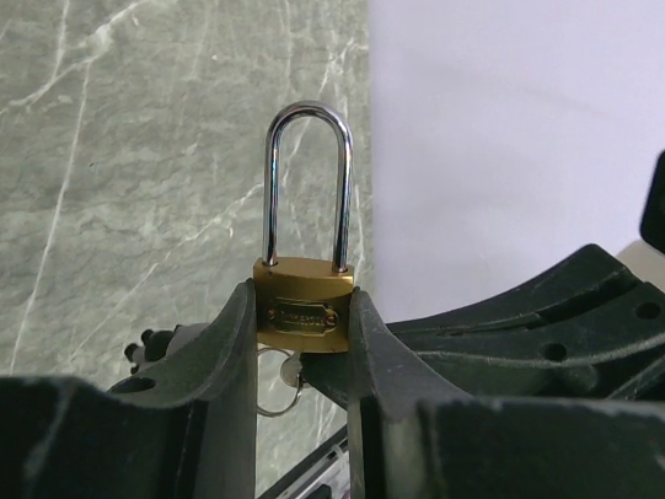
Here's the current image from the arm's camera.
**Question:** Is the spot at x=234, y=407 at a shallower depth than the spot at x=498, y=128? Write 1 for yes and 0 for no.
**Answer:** 1

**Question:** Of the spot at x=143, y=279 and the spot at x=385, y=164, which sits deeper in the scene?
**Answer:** spot at x=385, y=164

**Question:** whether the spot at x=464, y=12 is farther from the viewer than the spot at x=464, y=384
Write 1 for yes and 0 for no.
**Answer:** 1

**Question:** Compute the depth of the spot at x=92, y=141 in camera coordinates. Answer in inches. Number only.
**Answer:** 13.0

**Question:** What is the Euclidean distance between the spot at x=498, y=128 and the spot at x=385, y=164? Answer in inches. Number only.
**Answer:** 6.3

